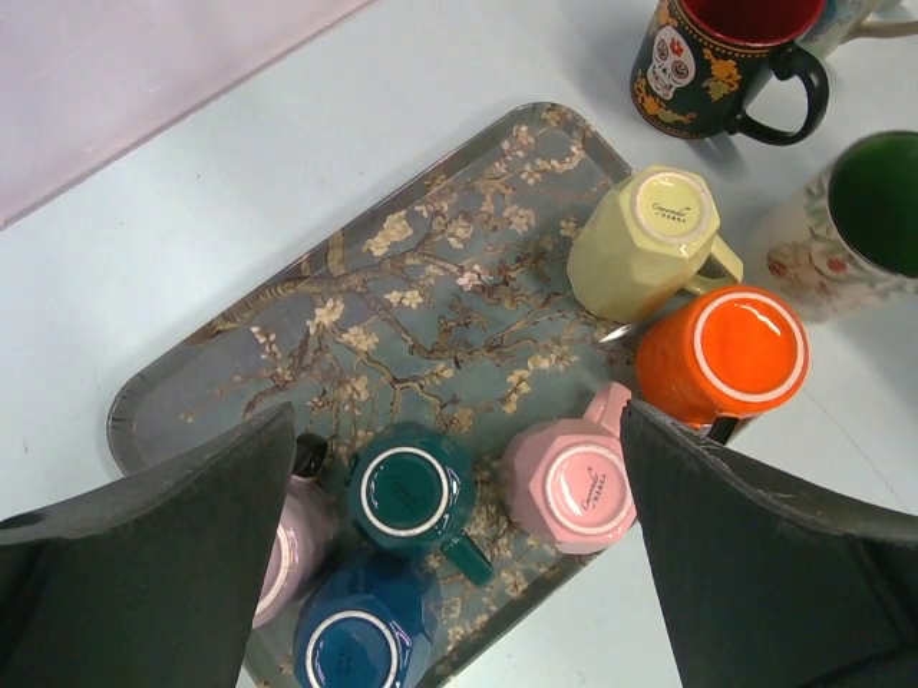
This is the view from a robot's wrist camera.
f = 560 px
Q: In a straight line, how far is the pink mug at (562, 466) from the fingertips? Report lengths in centimetres. Digits only.
A: 17
Q: Gripper fingertips — closer to the orange mug at (727, 354) or the handle at (789, 60)?
A: orange mug
Q: How far apart sideways are the gripper tips and the tray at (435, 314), and in what direction? Report lengths in centimetres. Digits only. Use signs: + is left.
A: 2
Q: How far is it, along the gripper's heading, from the fingertips to the teal mug at (412, 479)? Report lengths in centimetres. Digits only.
A: 6
Q: Is the teal mug at (412, 479) on the gripper's right or left side?
A: left
